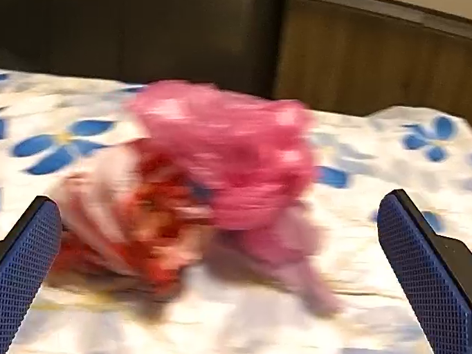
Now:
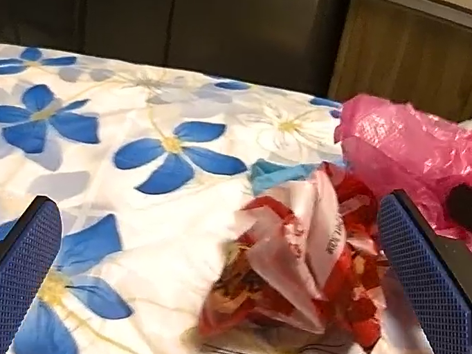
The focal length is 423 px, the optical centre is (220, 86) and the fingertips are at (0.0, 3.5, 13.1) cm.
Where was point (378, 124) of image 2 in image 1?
[171, 108]
